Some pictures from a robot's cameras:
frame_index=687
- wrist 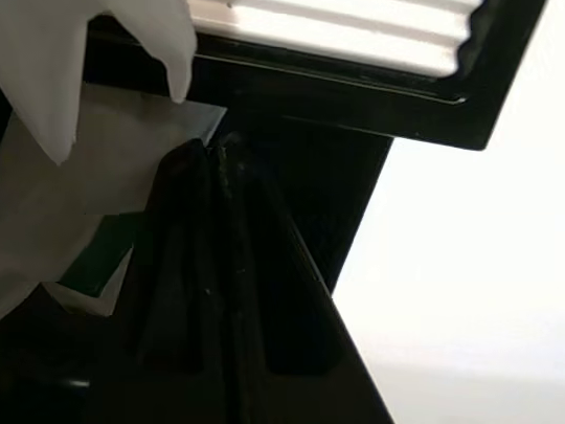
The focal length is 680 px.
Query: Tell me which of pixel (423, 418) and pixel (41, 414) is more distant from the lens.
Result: Pixel (423, 418) is further.
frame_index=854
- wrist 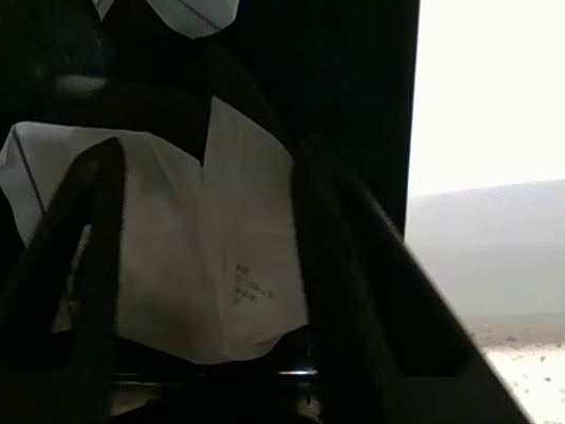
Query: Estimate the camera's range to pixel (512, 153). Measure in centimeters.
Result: I'd say 30.4 centimetres.
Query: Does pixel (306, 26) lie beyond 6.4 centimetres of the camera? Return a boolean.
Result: True
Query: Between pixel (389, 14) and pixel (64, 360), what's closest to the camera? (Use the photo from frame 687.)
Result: Pixel (389, 14) is closest.
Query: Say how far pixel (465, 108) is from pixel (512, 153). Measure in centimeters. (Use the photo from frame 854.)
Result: I get 2.8 centimetres.
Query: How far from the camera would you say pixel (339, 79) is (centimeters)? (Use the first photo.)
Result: It's 10.5 centimetres away.
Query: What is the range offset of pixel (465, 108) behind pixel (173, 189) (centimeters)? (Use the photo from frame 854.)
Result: 14.1 centimetres behind.
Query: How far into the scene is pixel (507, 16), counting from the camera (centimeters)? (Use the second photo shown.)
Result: I'd estimate 29.0 centimetres.
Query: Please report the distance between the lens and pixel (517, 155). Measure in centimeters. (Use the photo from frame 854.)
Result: It's about 30.4 centimetres away.
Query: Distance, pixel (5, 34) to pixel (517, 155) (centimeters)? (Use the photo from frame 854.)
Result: It's about 22.3 centimetres.
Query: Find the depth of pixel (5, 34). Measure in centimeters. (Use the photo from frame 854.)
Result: Roughly 14.9 centimetres.
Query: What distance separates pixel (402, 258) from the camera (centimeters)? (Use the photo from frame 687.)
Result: Somewhere near 34.6 centimetres.
